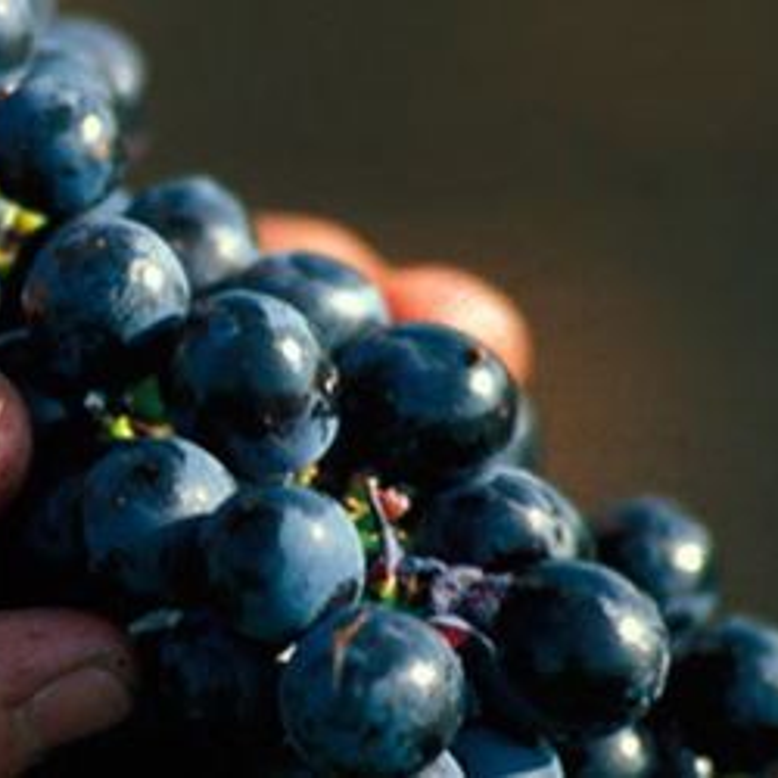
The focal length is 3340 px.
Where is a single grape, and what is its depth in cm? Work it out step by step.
Position in the image: (499, 524)
Edge pixels: (403, 518), (583, 524)
Size in the image = √((583 - 403)² + (524 - 518)²) = 180 px
Physical size ≈ 1.6 cm
Depth = focal length · physical size / size in the image = 3340 · 1.6 / 180 = 29.7 cm
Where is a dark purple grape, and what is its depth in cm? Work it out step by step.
Position in the image: (574, 651)
Edge pixels: (483, 683), (661, 623)
Size in the image = √((661 - 483)² + (683 - 623)²) = 188 px
Physical size ≈ 1.5 cm
Depth = focal length · physical size / size in the image = 3340 · 1.5 / 188 = 26.6 cm
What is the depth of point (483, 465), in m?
0.29
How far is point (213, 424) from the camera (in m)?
0.28
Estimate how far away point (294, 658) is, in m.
0.27
